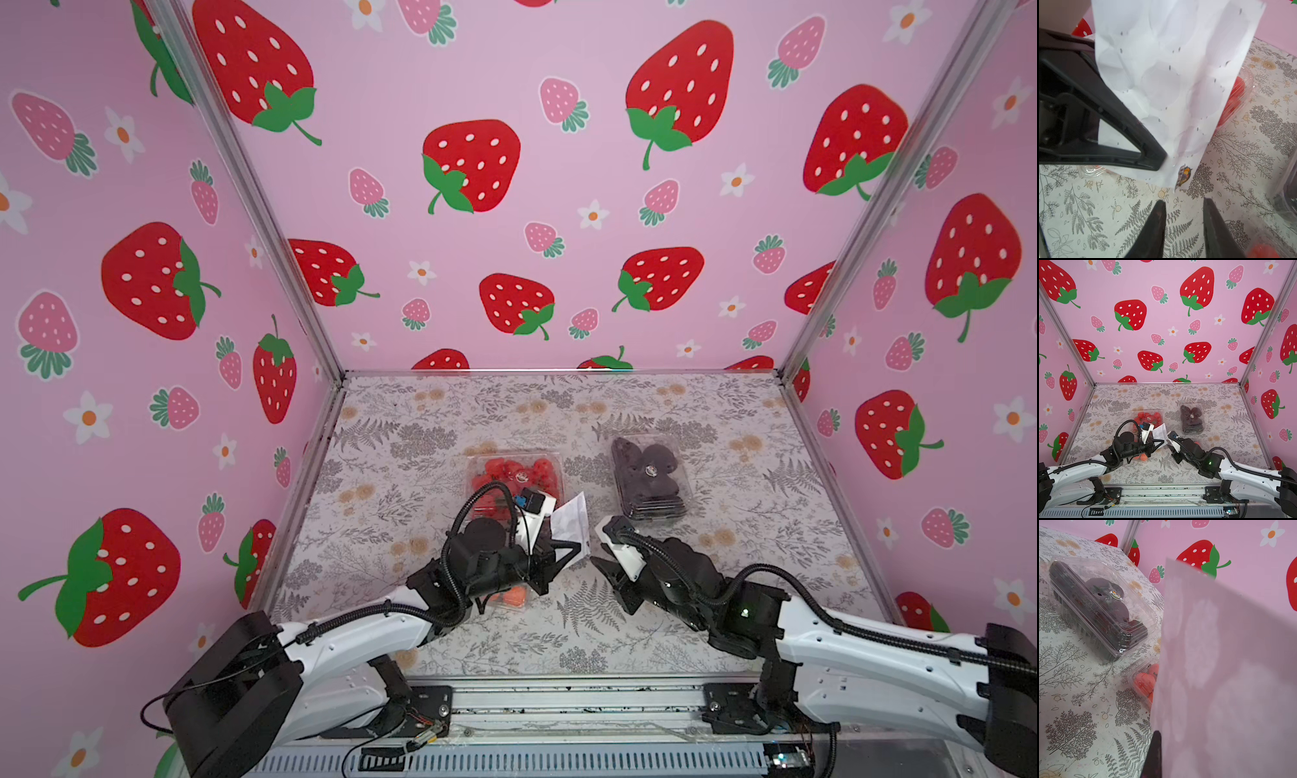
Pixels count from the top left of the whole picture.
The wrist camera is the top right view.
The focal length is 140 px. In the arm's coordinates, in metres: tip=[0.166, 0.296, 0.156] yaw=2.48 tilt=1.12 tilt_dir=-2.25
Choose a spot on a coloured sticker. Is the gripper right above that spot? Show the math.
Coloured sticker: pixel (1184, 174)
Spot straight below the gripper: (1179, 228)
Gap right in the image: about 0.000 m
Gap up in the image: about 0.021 m
Image right, in the arm's axes = (cos(yaw), sin(yaw)) = (cos(2.48), sin(2.48)) = (-0.789, 0.614)
Image up, in the arm's axes = (-sin(yaw), cos(yaw)) = (-0.614, -0.789)
Move = gap right * image right + gap up * image up = 0.000 * (-0.789, 0.614) + 0.021 * (-0.614, -0.789) = (-0.013, -0.017) m
New position = tip + move = (0.166, 0.296) + (-0.013, -0.017) = (0.153, 0.279) m
Distance to move = sqrt((-0.013)^2 + (-0.017)^2) = 0.021 m
Lined up (within 0.02 m)? 0.021 >= 0.02, so no
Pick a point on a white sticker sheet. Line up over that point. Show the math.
White sticker sheet: pixel (1169, 78)
Spot straight below the gripper: (1179, 228)
Gap right in the image: about -0.011 m
Gap up in the image: about 0.045 m
Image right, in the arm's axes = (cos(yaw), sin(yaw)) = (cos(2.48), sin(2.48)) = (-0.789, 0.614)
Image up, in the arm's axes = (-sin(yaw), cos(yaw)) = (-0.614, -0.789)
Move = gap right * image right + gap up * image up = -0.011 * (-0.789, 0.614) + 0.045 * (-0.614, -0.789) = (-0.019, -0.042) m
New position = tip + move = (0.166, 0.296) + (-0.019, -0.042) = (0.147, 0.254) m
Distance to move = sqrt((-0.019)^2 + (-0.042)^2) = 0.046 m
Already lined up (within 0.02 m)? 0.046 >= 0.02, so no
